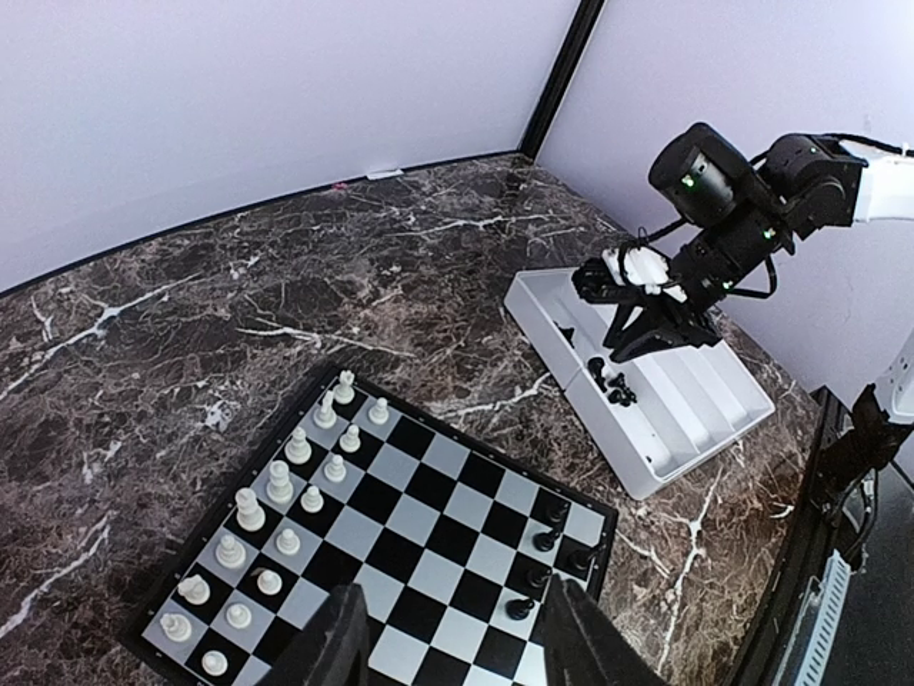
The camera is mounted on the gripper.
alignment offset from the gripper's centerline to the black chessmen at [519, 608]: right 0.05m and down 0.21m
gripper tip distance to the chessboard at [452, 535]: 0.26m
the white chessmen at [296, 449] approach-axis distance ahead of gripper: 0.21m
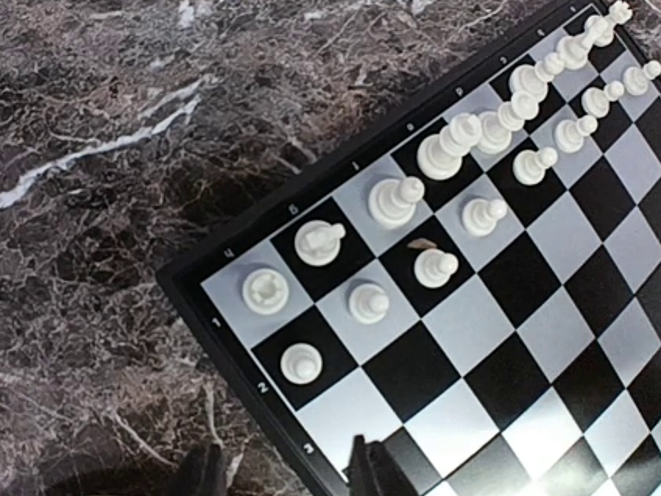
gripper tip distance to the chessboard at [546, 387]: 0.17m
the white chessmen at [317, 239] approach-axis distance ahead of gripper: 0.11m
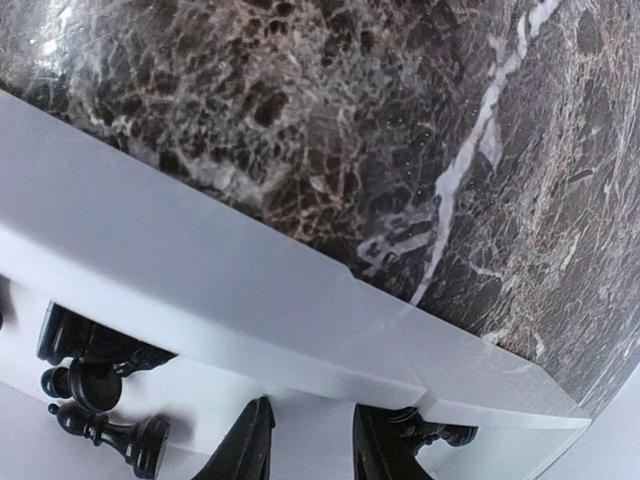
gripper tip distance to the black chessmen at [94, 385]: 0.06m
